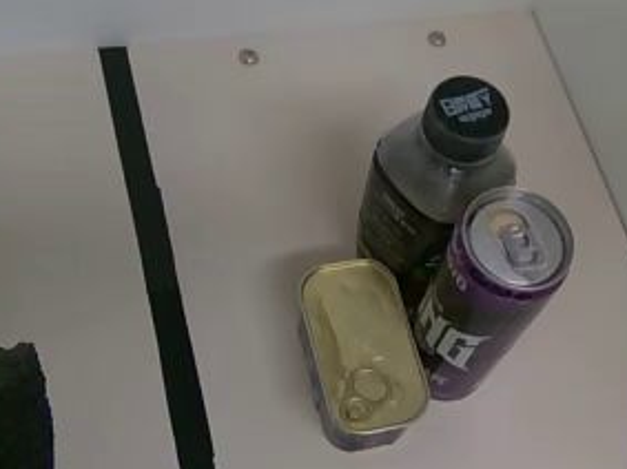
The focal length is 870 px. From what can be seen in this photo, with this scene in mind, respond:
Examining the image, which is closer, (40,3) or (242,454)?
(242,454)

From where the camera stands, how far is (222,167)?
1.900 ft

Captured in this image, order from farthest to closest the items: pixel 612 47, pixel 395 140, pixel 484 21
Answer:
pixel 484 21 > pixel 612 47 > pixel 395 140

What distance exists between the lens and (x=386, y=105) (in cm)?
61.9

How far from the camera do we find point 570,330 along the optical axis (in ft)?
1.790

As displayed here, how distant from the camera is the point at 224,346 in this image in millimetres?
518

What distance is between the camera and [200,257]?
54.5 cm

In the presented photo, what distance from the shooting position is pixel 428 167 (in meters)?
0.431

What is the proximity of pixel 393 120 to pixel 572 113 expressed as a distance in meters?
0.137

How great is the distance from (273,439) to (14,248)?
7.55 inches

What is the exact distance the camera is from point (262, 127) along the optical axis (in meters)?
0.598

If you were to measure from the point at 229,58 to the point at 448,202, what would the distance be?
0.822 feet

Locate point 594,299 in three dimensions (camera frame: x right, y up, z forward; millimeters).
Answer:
(186, -43, 559)

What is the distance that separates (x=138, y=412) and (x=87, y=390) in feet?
0.102

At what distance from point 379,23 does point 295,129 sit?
0.388ft

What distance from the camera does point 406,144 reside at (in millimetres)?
439

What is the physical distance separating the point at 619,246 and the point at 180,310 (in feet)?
0.967

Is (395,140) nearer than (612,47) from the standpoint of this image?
Yes

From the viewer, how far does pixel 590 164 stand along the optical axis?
2.010 feet

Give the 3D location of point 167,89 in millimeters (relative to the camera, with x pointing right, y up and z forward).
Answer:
(-96, 95, 605)

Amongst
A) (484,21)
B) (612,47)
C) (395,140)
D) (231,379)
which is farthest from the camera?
(484,21)

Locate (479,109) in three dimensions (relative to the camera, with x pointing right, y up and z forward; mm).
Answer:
(79, 59, 413)

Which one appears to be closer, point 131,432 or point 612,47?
point 131,432
